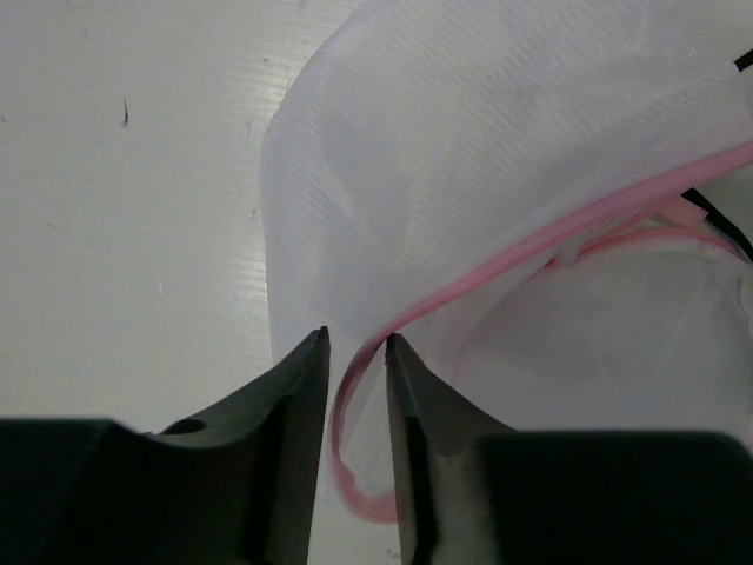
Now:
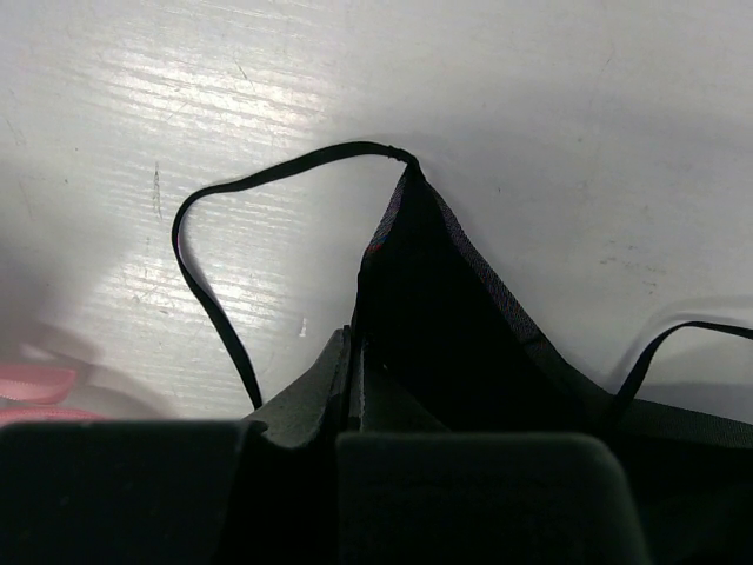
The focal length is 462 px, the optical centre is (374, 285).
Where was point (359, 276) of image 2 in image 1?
moved
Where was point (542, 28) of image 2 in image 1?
out of view
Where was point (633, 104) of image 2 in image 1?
out of view
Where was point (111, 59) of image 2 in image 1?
out of view
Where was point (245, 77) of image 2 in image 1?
out of view
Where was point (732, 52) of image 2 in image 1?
out of view
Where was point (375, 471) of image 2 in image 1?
on the gripper
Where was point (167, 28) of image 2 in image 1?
out of view
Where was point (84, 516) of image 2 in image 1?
on the gripper
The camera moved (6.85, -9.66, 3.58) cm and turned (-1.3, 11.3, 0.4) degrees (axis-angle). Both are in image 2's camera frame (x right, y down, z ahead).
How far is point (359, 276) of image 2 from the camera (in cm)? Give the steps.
Match in image 1: it moved, so can't triangulate
Depth ~ 16.8 cm
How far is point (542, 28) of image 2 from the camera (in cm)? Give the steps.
Match in image 1: out of view, so can't triangulate
Depth ~ 14.6 cm
